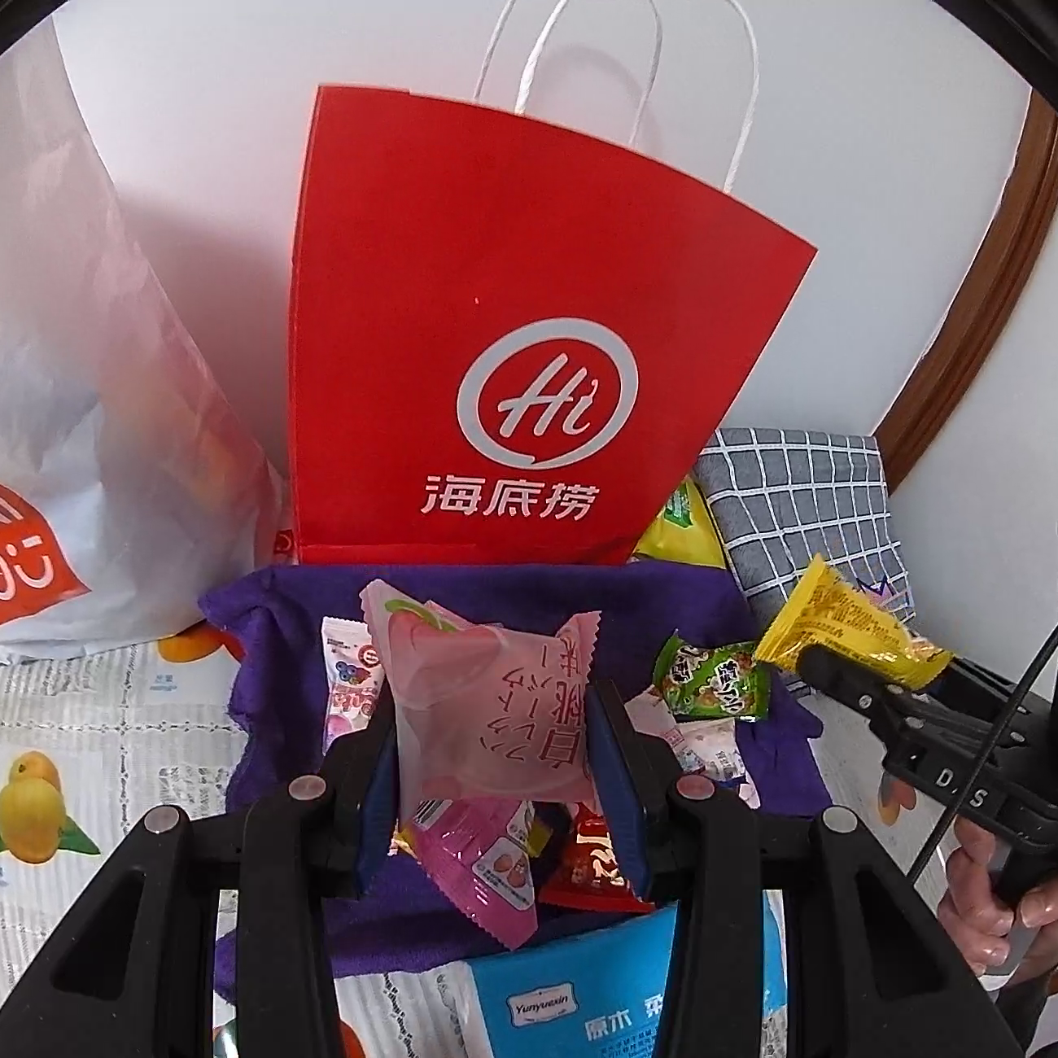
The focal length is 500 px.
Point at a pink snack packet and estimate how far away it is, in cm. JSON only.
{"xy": [487, 699], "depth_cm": 11.1}
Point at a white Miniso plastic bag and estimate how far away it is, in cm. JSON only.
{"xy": [102, 424], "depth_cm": 12.8}
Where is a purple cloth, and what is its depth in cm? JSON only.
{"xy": [401, 927], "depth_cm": 18.3}
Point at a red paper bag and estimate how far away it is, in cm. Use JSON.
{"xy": [528, 313], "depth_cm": 17.6}
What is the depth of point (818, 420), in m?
0.476
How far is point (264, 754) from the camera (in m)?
0.193
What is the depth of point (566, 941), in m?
0.162
